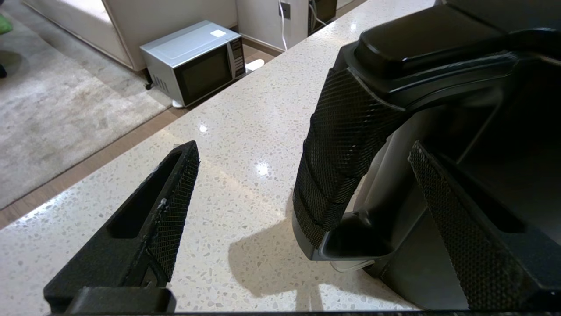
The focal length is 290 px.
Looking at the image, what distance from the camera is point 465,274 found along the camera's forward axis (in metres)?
0.084

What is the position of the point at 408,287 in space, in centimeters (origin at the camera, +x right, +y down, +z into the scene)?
(8.6, 8.4, 19.1)

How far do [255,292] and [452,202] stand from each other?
16.1 cm

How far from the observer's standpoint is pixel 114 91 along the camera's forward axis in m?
1.696

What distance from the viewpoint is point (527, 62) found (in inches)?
3.33

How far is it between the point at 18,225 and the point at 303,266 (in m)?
0.250

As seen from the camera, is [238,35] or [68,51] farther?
[68,51]

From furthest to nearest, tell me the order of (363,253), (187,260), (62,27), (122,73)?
(62,27)
(122,73)
(187,260)
(363,253)

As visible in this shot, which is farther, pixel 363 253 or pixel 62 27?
pixel 62 27

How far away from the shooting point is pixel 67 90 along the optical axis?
170.6 cm

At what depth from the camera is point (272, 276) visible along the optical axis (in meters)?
0.216

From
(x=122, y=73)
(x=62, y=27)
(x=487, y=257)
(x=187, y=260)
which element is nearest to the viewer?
(x=487, y=257)

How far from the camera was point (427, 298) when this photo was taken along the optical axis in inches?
7.43

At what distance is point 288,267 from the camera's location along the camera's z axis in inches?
8.66

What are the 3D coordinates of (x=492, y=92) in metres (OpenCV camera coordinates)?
(0.070, -0.023, 0.093)

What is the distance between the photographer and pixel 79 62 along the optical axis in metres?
1.900

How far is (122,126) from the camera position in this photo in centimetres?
150.8

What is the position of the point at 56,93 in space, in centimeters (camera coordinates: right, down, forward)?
(-134.1, -41.2, 168.9)

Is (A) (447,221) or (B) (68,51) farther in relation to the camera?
(B) (68,51)

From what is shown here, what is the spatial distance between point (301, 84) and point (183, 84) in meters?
1.259

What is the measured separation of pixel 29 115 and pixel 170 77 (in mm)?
851

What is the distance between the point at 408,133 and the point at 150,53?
1630mm

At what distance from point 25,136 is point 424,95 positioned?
194.7 cm
